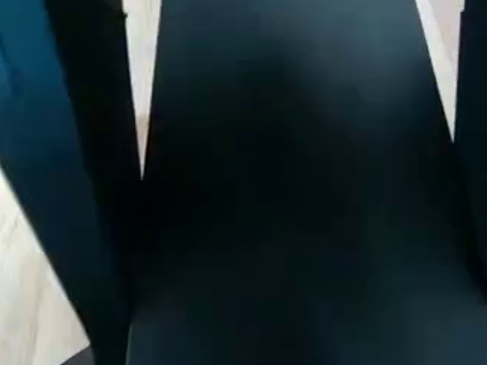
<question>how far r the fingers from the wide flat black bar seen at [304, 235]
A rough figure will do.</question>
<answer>approx 4 centimeters</answer>
